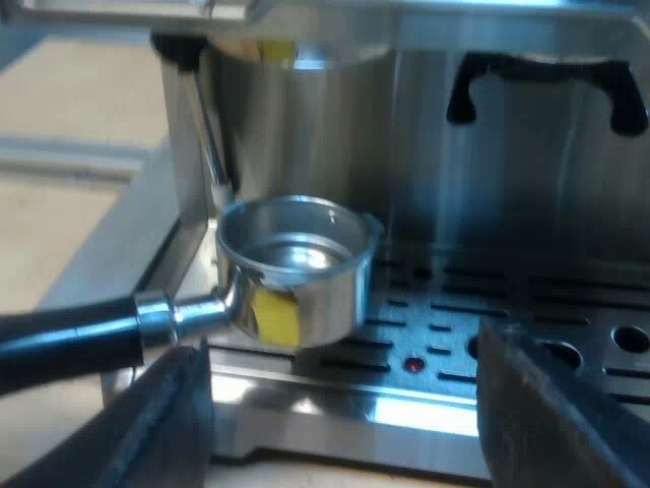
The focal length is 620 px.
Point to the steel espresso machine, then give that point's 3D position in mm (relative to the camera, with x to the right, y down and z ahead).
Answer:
(528, 183), at (109, -40, 351)

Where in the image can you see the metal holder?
[295, 268]

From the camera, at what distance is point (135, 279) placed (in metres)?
0.363

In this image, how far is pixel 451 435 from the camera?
0.947ft

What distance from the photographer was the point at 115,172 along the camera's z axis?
52.8 centimetres

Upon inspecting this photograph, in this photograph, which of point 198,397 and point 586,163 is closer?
point 198,397

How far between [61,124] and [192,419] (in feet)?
1.769

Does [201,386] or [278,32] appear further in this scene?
[278,32]

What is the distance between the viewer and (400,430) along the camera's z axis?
0.964 ft

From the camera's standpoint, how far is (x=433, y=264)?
0.366 metres

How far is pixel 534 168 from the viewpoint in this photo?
34.4 cm

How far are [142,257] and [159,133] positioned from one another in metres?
0.213

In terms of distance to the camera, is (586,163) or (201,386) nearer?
(201,386)

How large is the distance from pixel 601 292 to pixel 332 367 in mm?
158

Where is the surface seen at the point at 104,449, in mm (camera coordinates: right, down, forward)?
(-28, 23, 75)

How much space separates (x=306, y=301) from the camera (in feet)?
0.817

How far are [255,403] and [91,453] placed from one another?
0.783ft

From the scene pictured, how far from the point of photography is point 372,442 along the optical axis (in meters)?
0.307

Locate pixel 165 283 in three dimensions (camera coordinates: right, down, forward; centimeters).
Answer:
(-9.8, 1.6, 35.9)
